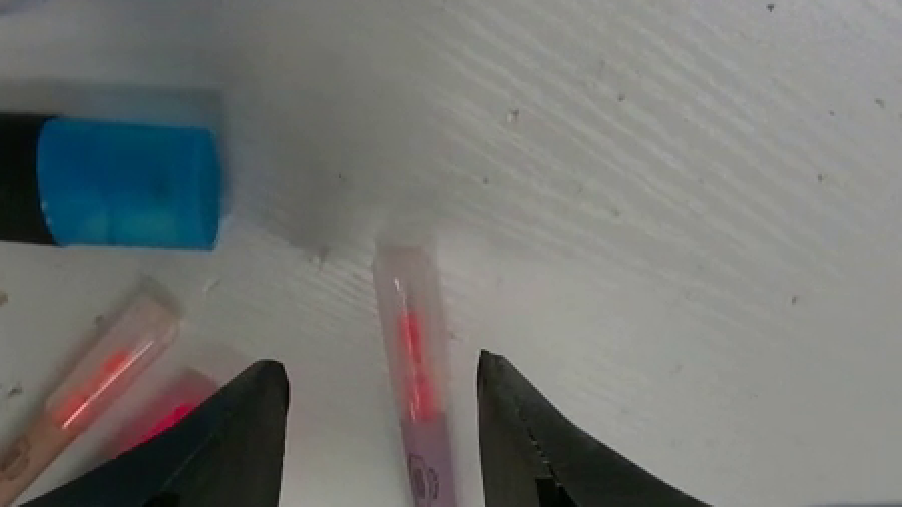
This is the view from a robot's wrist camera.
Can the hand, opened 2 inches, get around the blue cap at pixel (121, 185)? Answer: yes
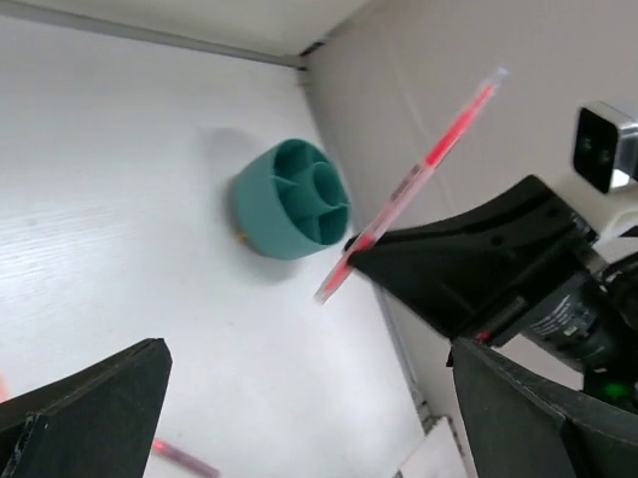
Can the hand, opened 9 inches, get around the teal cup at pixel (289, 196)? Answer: yes
